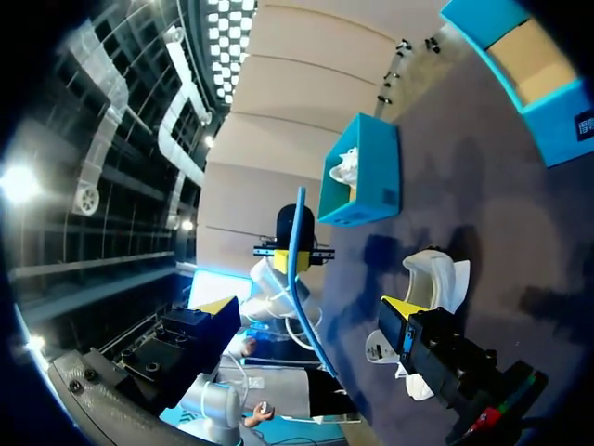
the surface at (x=288, y=183) camera depth (meters): 1.91
the surface at (x=162, y=106) depth from viewpoint (meters): 2.92
estimated depth of the surface at (x=369, y=312) (meters): 0.55
est. distance the surface at (x=275, y=216) to the surface at (x=369, y=312) (meters): 1.56
depth of the surface at (x=324, y=62) (meters): 1.71
depth of the surface at (x=275, y=216) (meters): 1.96
